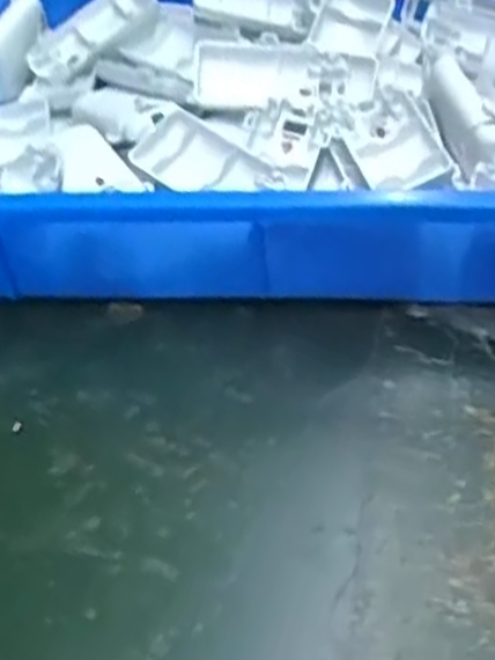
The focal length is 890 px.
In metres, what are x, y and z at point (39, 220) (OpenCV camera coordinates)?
(-0.111, -0.057, 0.495)

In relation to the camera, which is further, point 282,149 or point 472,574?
point 282,149

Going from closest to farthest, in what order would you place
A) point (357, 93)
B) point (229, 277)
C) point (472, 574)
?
1. point (472, 574)
2. point (229, 277)
3. point (357, 93)

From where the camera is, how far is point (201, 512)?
0.427 meters

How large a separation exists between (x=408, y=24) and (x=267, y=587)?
42.8 cm

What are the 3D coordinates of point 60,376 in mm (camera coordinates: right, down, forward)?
(-105, 27, 506)

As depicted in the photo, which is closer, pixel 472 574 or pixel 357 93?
pixel 472 574

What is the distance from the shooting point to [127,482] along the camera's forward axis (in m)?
0.443

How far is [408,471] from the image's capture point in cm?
43.6

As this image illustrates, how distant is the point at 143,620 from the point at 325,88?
14.06 inches

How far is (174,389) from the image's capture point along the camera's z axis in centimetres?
48.8

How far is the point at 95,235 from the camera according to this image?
1.635 ft

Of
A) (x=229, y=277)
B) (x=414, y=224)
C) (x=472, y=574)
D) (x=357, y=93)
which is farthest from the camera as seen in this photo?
(x=357, y=93)

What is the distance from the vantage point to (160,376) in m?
0.497

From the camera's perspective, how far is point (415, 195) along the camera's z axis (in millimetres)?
461

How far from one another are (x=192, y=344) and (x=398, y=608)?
202 millimetres

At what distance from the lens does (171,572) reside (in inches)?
15.78

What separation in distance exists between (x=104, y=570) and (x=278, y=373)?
0.485 feet

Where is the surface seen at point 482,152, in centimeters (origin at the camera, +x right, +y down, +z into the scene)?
(13.3, -9.9, 51.3)

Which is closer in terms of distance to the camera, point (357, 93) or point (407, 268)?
point (407, 268)

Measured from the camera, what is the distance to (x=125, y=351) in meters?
0.521

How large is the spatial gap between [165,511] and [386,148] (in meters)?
0.253

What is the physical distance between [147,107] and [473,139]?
0.199m
